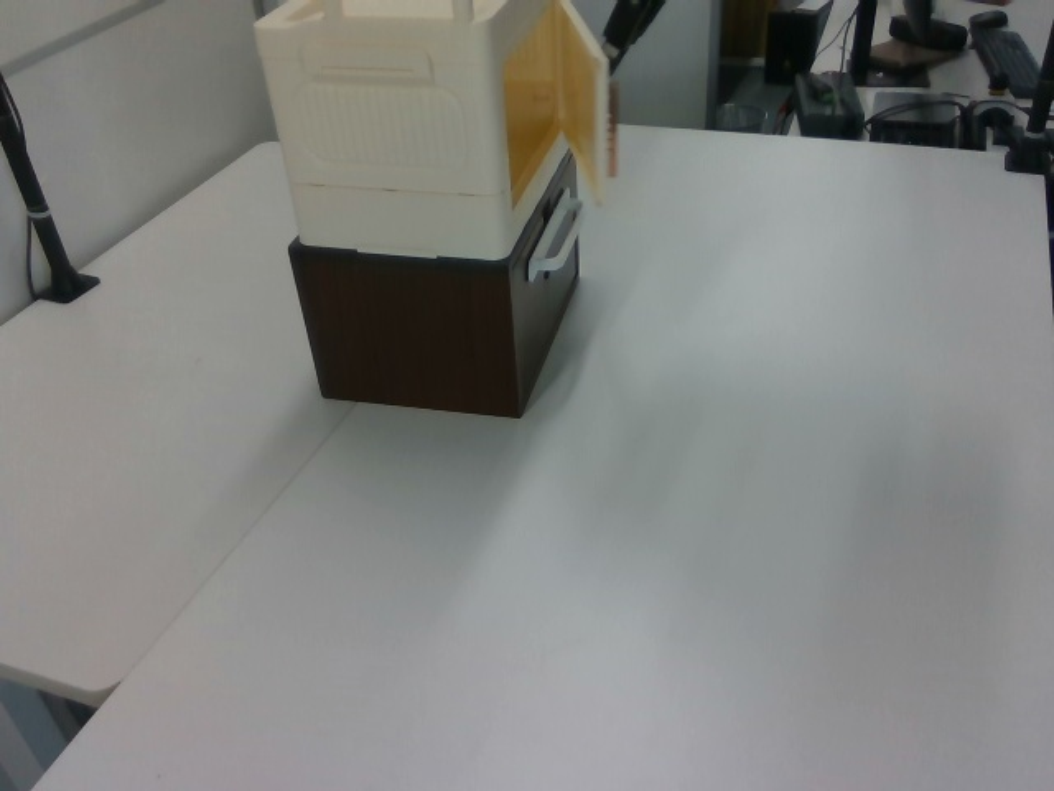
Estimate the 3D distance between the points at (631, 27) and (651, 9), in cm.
3.8
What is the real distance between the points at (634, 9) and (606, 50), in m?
0.074
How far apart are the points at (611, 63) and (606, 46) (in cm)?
1.9
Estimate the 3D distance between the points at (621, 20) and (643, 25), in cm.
3.6
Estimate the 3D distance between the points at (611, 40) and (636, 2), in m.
0.058
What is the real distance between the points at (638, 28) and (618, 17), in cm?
3.8
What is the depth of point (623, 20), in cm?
98.8
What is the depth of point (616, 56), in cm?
104.5
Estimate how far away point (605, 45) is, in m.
1.043
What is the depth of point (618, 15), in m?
0.987
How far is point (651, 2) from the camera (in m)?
0.997
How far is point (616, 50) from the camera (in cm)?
103.5
